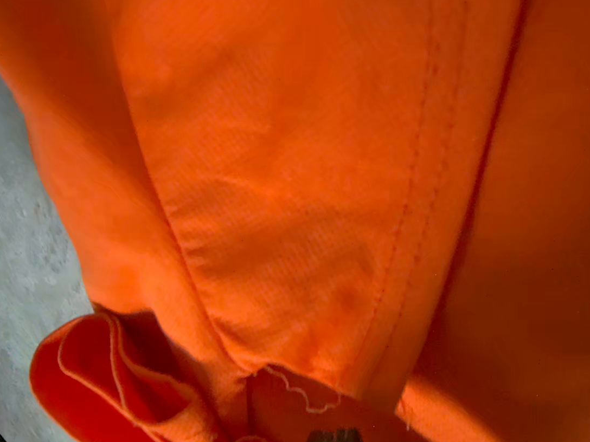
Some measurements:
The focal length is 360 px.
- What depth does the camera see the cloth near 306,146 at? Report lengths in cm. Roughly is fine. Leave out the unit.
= 8
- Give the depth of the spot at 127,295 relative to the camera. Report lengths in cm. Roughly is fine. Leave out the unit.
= 14
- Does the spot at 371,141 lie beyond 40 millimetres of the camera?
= yes
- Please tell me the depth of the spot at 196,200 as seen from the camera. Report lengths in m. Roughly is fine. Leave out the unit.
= 0.11
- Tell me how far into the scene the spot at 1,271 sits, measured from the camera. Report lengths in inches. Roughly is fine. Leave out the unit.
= 13
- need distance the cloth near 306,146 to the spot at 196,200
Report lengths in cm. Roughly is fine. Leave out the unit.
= 4
